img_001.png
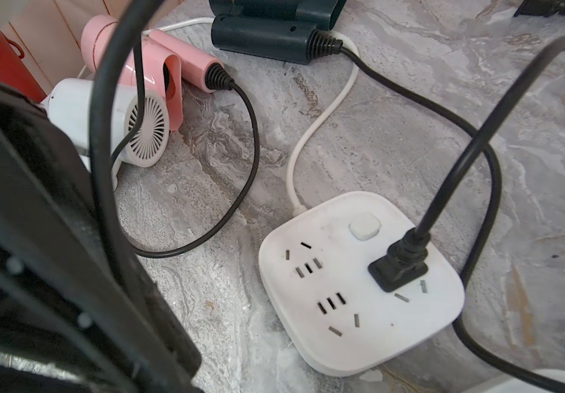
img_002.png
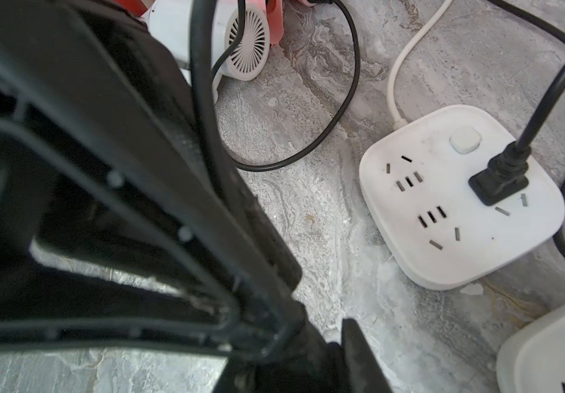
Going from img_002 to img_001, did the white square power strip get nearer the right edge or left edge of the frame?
Left edge.
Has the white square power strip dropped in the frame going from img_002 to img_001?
Yes.
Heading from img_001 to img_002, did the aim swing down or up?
Down.
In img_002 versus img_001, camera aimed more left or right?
Left.
